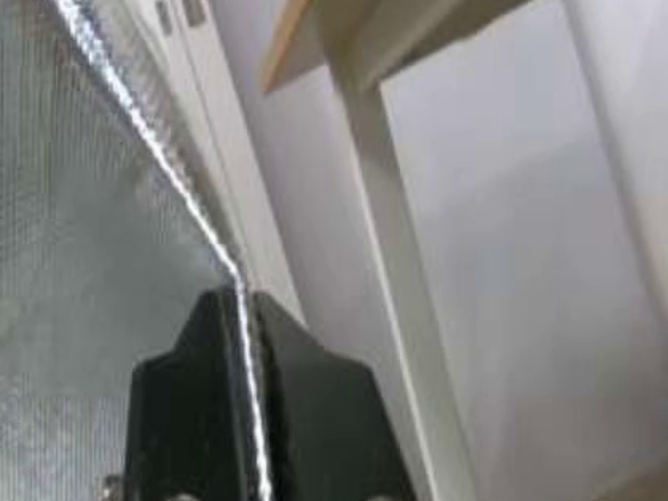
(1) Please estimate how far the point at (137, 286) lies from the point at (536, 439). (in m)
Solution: 1.44
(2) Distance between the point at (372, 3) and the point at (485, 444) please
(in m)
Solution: 0.87
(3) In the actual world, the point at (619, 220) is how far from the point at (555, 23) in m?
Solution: 0.30
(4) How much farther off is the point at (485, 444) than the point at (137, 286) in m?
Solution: 1.34
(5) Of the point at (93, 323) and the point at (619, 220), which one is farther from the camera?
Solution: point at (619, 220)
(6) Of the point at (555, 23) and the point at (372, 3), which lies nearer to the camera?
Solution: point at (372, 3)
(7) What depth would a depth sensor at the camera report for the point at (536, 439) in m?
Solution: 1.51
